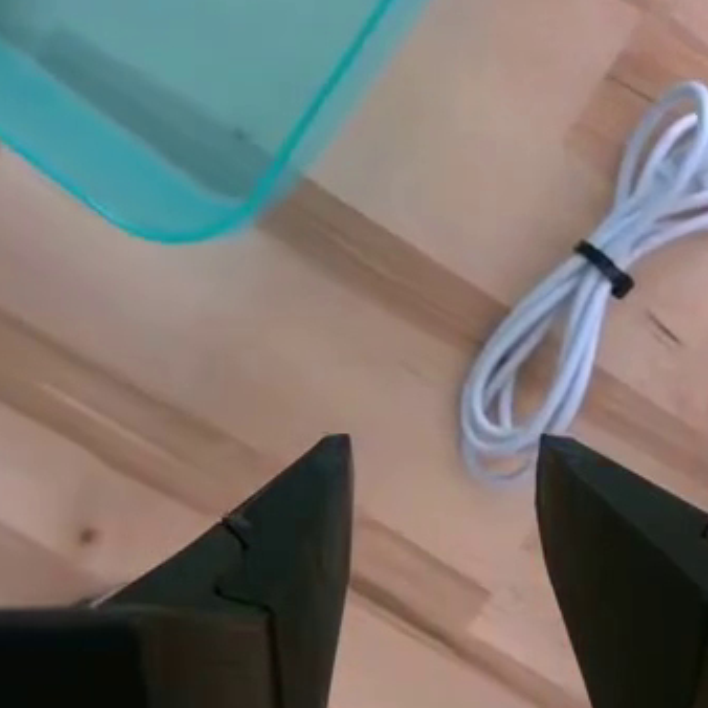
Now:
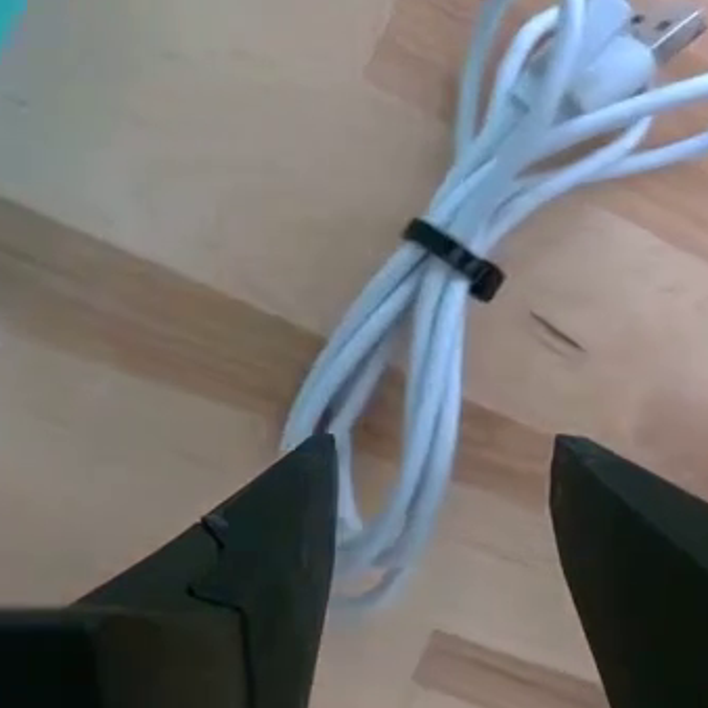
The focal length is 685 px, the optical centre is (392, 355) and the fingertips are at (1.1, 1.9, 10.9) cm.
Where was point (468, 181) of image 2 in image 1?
[621, 222]
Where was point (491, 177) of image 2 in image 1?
[636, 221]
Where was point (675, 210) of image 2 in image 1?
out of view
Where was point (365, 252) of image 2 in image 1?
[548, 255]
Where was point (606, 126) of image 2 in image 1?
out of view
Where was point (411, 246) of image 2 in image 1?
[579, 256]
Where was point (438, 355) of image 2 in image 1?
[583, 331]
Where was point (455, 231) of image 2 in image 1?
[608, 251]
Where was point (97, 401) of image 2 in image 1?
[360, 326]
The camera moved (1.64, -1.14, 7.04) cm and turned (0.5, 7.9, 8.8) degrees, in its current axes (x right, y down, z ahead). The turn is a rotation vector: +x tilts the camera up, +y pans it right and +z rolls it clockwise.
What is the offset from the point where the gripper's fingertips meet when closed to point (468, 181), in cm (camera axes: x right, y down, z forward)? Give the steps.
Same point in image 1: (621, 222)
Lens distortion: small
Corrected for the turn = (621, 222) rotated by (-0.5, -7.9, -8.8) degrees = (499, 207)
Parallax in x = 499 - 468 = 31 px
Pixels from centre = 499 - 392 = 107 px
Depth = (focal length * move right - pixels from centre * move ahead) / parallax = (685 * 1.64 - 107 * 7.04) / 31 = (1123.4 - 753.28) / 31 = 370.12 / 31 = 11.9 cm
Right of the camera = (x - centre x) * depth / focal length = (468 - 392) * 11.9 / 685 = 1.3 cm
Down from the camera = (y - centre y) * depth / focal length = (181 - 355) * 11.9 / 685 = -3.0 cm
Offset = (right, down, depth) - fingertips = (1.3, -3.0, 11.9) - (1.1, 1.9, 10.9) = (0.2, -4.9, 1.0) cm
If I closed now, would that point be between the fingertips? no
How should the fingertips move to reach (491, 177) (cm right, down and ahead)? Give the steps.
Same point in image 1: (636, 221)
Lens distortion: small, but the point shifts too little to triangulate reliably
Depth by eye ≈ 11.7 cm
Right of the camera = (x - centre x) * depth / focal length = (491 - 392) * 11.7 / 685 = 1.7 cm
Down from the camera = (y - centre y) * depth / focal length = (177 - 355) * 11.7 / 685 = -3.0 cm
Offset = (right, down, depth) - fingertips = (1.7, -3.0, 11.7) - (1.1, 1.9, 10.9) = (0.6, -4.9, 0.8) cm
If I closed now, would that point be between the fingertips? no
